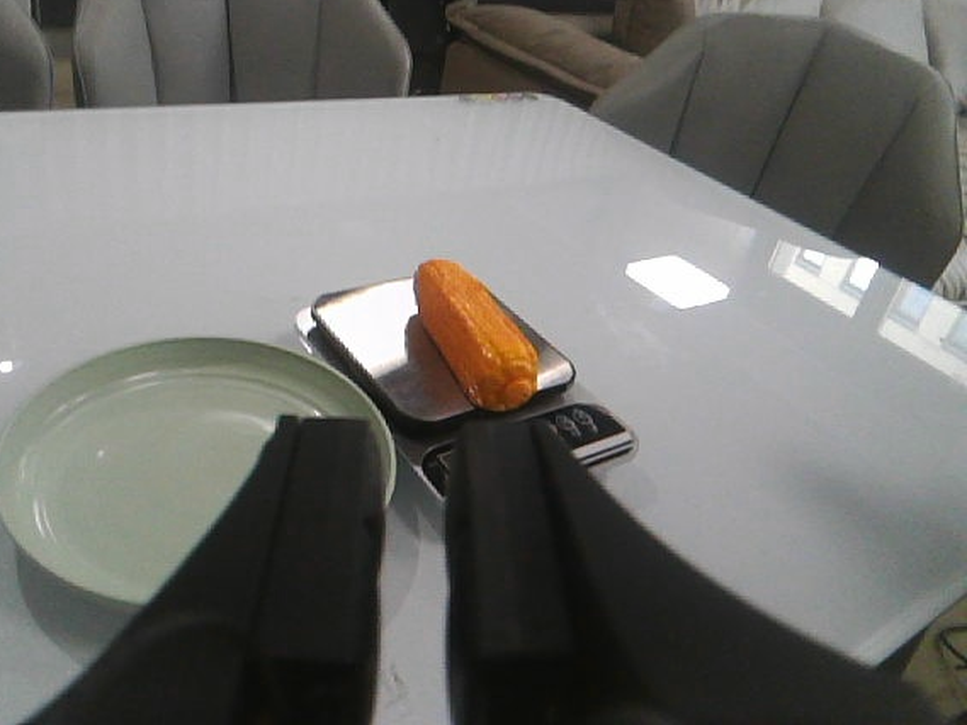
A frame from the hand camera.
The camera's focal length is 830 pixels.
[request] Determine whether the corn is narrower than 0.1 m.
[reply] Yes.
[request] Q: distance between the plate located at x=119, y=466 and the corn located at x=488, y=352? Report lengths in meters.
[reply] 0.207
